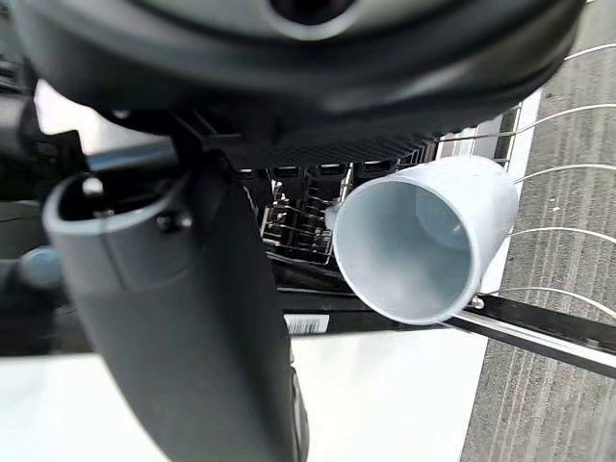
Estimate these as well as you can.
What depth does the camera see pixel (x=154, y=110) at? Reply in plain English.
Pixel (x=154, y=110) appears at a camera distance of 1.9 inches.
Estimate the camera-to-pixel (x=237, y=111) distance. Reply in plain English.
Measured from the camera, pixel (x=237, y=111) is 2.1 inches away.
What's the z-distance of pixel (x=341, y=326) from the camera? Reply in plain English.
The range from the camera to pixel (x=341, y=326) is 10.8 inches.
